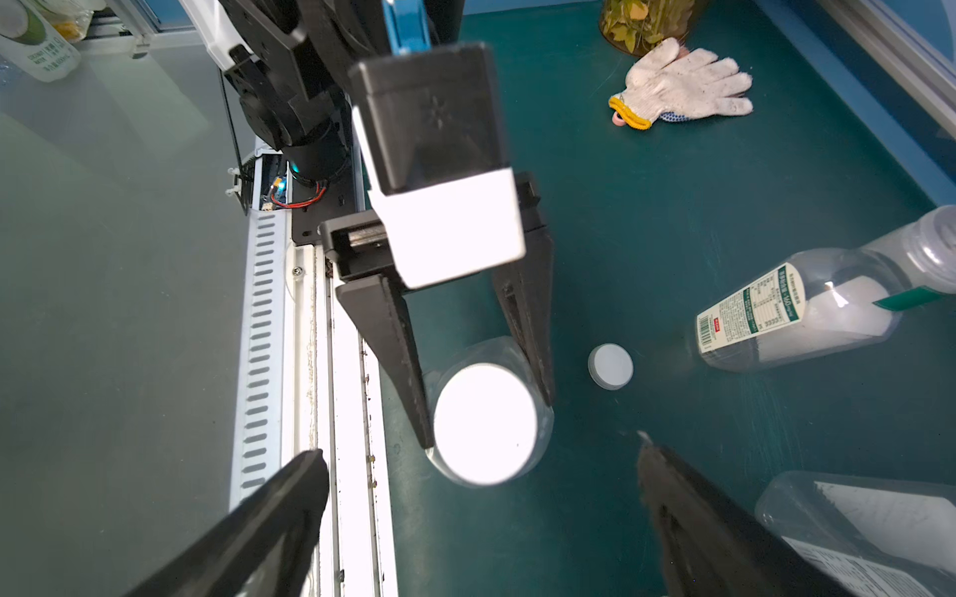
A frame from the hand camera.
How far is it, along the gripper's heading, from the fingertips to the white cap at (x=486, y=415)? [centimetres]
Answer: Approx. 2.5 centimetres.
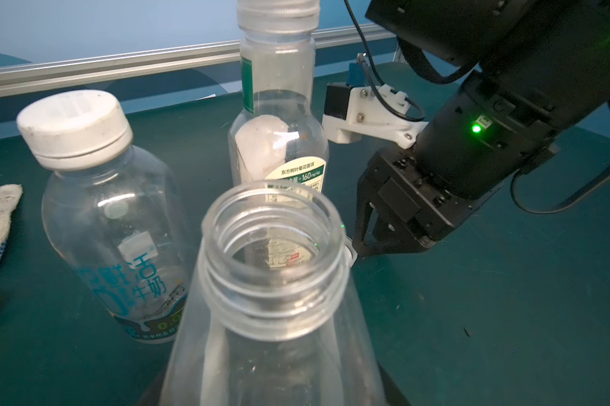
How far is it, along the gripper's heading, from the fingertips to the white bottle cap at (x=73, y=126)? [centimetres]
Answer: Approx. 4.0 centimetres.
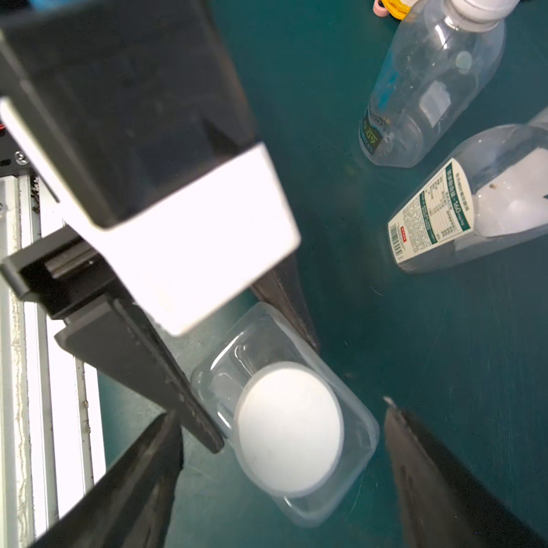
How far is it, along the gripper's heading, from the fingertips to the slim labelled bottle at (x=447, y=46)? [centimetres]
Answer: Approx. 16.3 centimetres.
